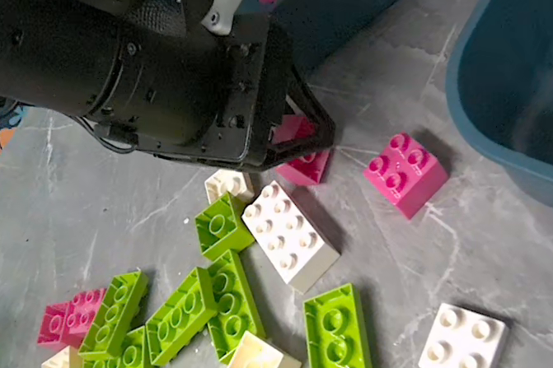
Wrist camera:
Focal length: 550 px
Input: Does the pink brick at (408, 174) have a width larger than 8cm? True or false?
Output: False
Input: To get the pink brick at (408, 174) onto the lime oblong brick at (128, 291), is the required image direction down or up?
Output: down
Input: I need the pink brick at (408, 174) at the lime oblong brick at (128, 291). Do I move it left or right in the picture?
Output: left
